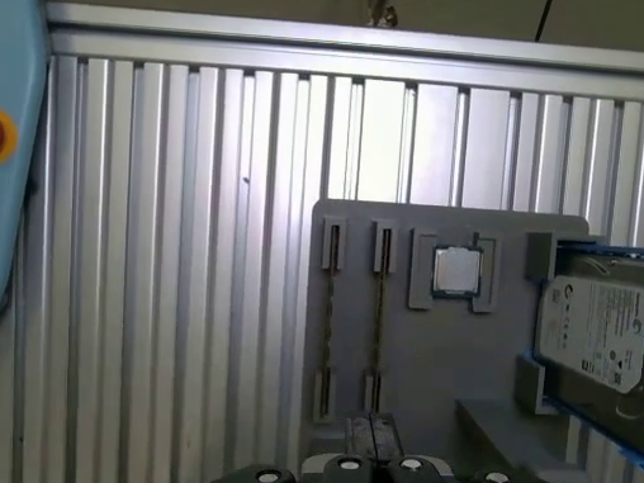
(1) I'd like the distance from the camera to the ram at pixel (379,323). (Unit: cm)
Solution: 36.2
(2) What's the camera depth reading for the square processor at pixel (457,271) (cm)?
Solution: 35.6
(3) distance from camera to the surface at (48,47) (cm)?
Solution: 35.3
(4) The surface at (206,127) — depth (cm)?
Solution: 37.1
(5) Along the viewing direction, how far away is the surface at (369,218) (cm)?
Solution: 36.5
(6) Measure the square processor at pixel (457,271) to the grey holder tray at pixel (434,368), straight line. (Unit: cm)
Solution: 7.5
